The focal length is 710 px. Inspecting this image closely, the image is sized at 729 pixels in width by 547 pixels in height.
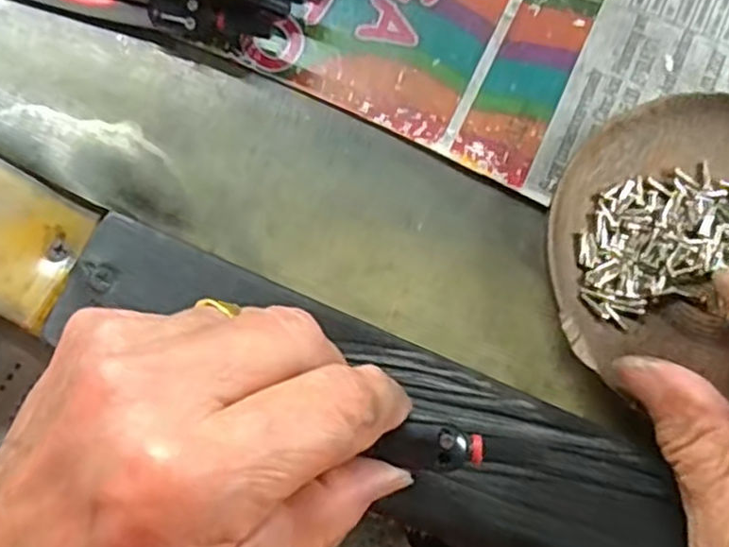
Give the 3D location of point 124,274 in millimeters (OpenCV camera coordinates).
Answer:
(-76, 0, 217)

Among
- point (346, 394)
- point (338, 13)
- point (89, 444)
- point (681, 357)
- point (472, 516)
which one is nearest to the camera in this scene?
point (89, 444)

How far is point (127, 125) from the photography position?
238mm

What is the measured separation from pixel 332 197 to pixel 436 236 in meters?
0.037

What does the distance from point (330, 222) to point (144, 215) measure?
6.2 cm

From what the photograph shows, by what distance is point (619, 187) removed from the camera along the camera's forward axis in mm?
248

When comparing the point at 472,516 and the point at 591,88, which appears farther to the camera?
the point at 591,88

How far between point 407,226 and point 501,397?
0.064m

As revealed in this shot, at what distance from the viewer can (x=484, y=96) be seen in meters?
0.262

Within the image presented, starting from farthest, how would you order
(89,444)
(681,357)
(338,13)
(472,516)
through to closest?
(338,13) > (681,357) > (472,516) > (89,444)

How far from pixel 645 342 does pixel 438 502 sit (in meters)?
0.083

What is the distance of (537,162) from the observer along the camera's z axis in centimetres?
25.5

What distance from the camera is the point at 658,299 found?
24.0 cm

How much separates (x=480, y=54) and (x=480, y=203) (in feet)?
0.192

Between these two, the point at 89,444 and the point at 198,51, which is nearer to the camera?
the point at 89,444

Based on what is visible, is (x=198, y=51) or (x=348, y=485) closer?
(x=348, y=485)

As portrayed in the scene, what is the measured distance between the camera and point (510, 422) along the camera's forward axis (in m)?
0.220

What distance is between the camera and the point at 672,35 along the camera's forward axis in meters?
0.279

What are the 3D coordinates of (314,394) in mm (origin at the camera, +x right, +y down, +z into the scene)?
(-11, 26, 150)

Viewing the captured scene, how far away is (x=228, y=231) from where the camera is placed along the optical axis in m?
0.235

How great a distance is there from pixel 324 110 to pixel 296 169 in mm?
25

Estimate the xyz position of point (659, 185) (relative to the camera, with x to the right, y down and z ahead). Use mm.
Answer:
(96, -29, 250)

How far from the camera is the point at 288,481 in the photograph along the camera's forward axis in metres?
0.142
